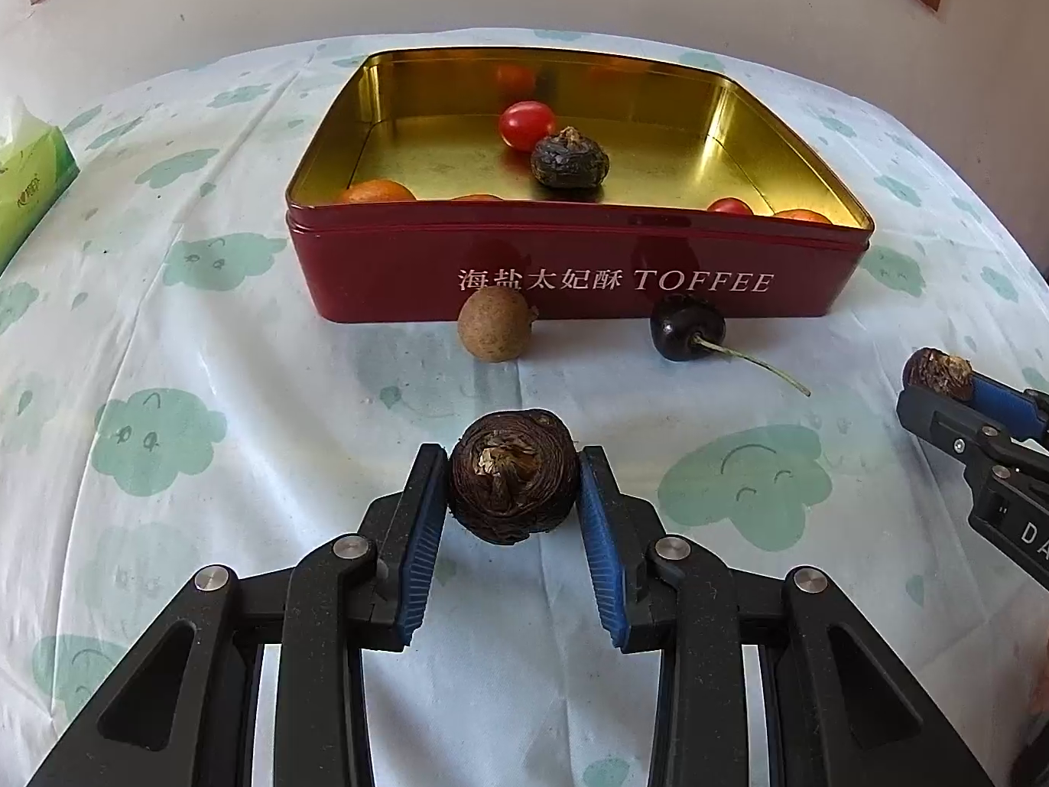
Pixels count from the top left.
if the fingers only open to 0.5 inches, is the tan round fruit located at column 496, row 317 narrow enough for them? Reply YES or NO.
NO
What is the depth of the red tomato located at column 526, row 123 relative to the tan round fruit located at column 496, row 317, as seen from the camera: closer or farther?
farther
In the image, is the red tomato located at column 526, row 123 up or down from the tan round fruit located at column 496, row 317?
up
